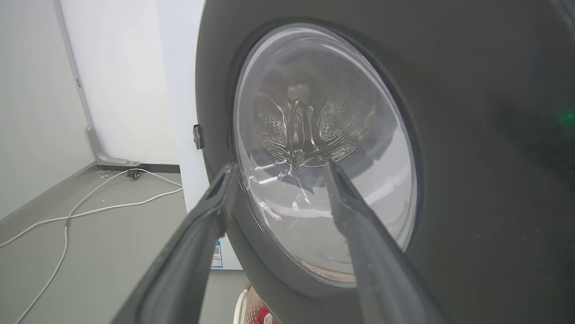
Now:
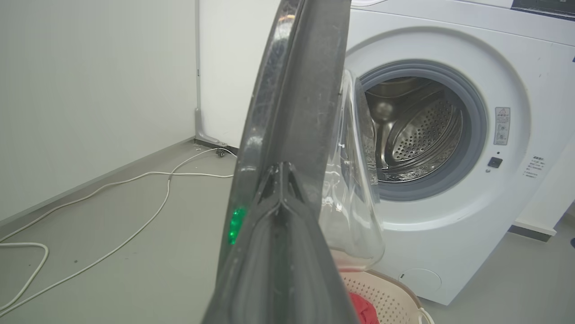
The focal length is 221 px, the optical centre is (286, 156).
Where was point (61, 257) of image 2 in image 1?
out of view
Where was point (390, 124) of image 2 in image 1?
[310, 106]
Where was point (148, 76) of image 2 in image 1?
[0, 99]
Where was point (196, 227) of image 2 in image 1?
[112, 278]
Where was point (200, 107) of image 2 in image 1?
[92, 124]
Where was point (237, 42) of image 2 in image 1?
[119, 39]
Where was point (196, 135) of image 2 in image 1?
[97, 159]
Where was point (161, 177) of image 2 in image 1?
[55, 226]
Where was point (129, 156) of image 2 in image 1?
[0, 210]
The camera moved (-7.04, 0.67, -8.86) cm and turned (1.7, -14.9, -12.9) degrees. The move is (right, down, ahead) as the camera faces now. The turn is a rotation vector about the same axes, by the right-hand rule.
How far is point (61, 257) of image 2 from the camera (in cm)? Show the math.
Same point in image 1: out of view, so can't triangulate
Estimated depth ≈ 64.4 cm
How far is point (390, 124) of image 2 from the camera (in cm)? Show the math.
Same point in image 1: (310, 106)
Lens distortion: small
Without the rotation = (310, 106) rotated by (-1.7, 14.9, 12.9) degrees = (381, 123)
Shift in x = 381 - 390 = -9 px, too small to triangulate
Estimated depth ≈ 88.3 cm
